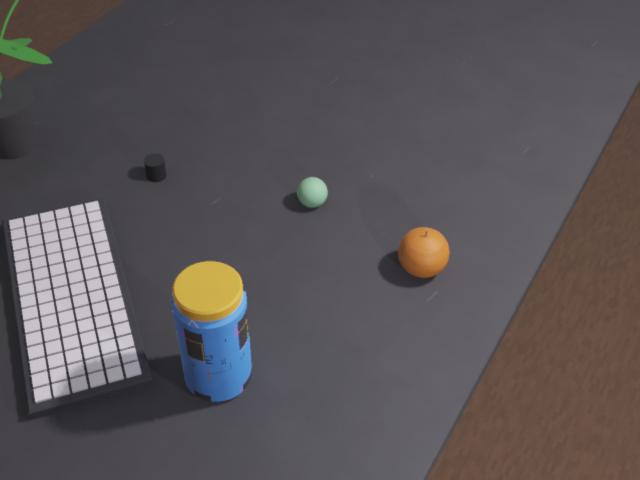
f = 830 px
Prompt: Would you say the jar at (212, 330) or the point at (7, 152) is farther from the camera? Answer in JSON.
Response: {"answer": "point at (7, 152)"}

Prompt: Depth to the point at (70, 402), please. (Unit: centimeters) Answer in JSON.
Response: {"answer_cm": 87.0}

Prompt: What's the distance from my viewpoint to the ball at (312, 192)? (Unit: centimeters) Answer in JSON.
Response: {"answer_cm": 106.7}

